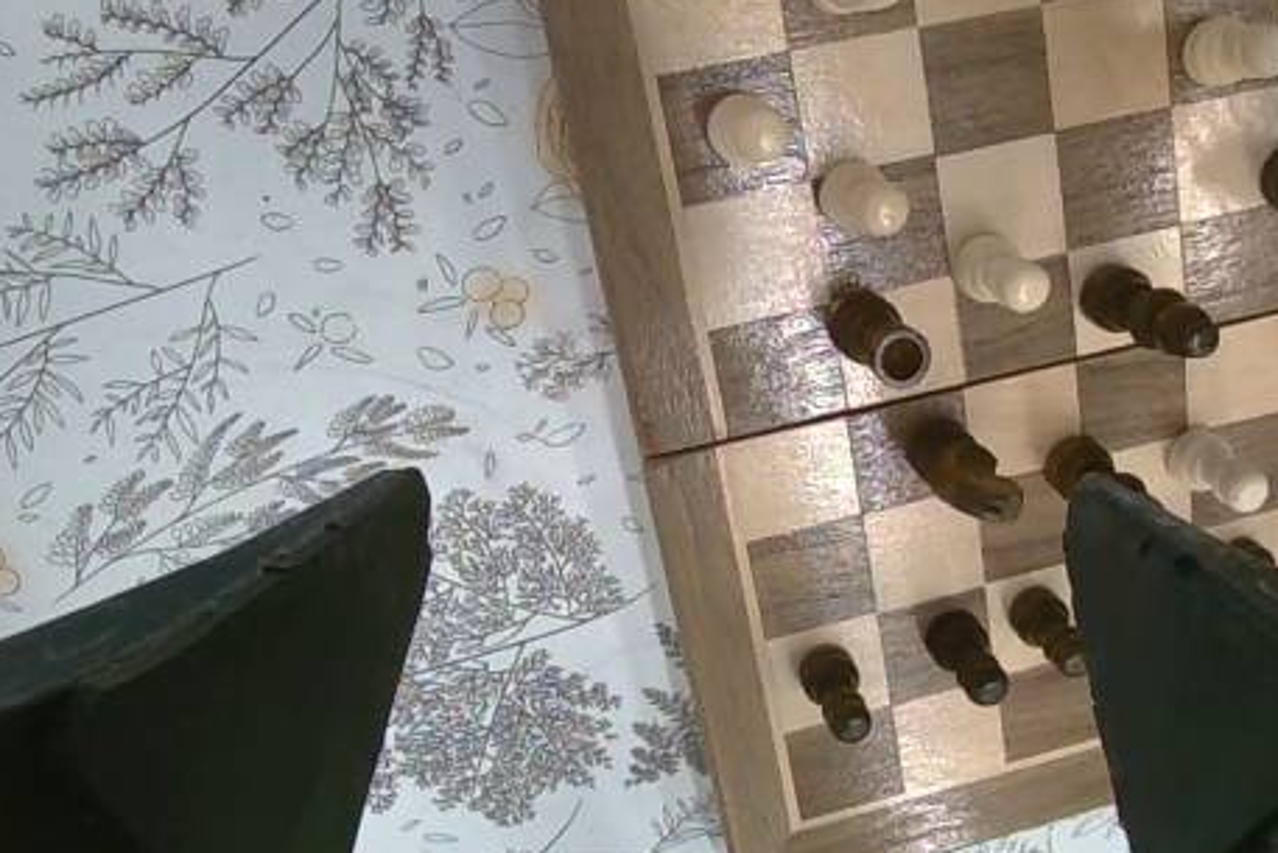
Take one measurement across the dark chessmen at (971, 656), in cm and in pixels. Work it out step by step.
Real span ≈ 2.8 cm
Edges: (934, 617), (1005, 693)
Span in pixels = √((1005 − 934)² + (693 − 617)²) = 104 px
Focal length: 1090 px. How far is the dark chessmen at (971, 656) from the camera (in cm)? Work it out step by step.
Distance from the camera = focal length × real span ÷ span in pixels = 1090 × 2.8 ÷ 104 = 29.3 cm
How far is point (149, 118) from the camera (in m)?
0.249
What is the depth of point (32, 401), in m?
0.261
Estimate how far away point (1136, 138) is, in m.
0.267
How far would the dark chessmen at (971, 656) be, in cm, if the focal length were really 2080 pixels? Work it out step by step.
Distance from the camera = focal length × real span ÷ span in pixels = 2080 × 2.8 ÷ 104 = 56.0 cm
